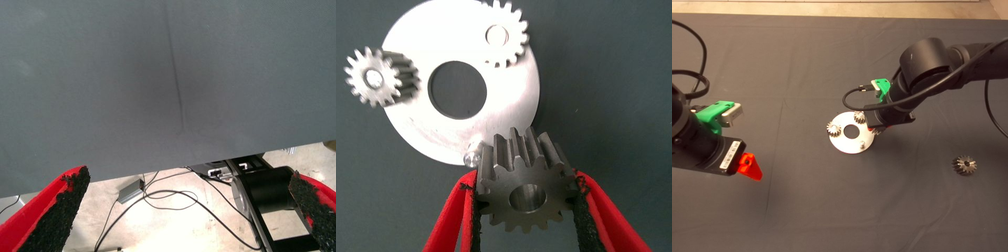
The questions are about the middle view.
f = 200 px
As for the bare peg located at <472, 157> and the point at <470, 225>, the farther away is the bare peg located at <472, 157>.
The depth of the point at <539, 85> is 16.5 centimeters.
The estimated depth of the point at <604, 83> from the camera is 16.9 centimeters.
